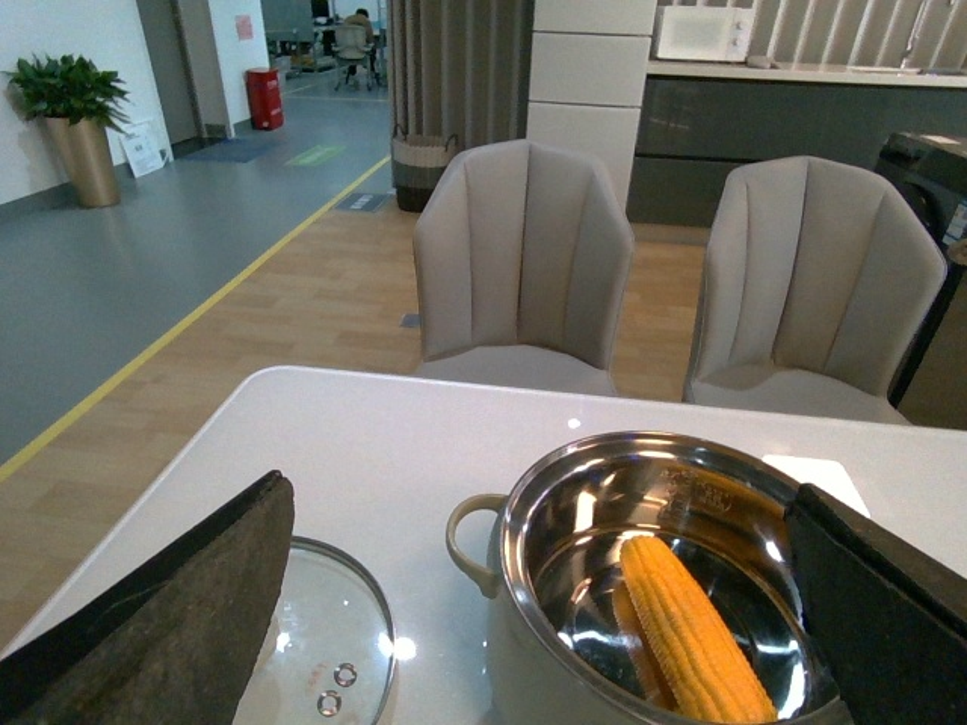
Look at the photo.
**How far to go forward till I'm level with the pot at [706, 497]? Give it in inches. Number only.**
10.8

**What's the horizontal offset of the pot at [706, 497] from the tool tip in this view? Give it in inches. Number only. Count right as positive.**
6.5

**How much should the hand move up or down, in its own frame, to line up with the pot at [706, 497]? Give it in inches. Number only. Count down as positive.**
9.7

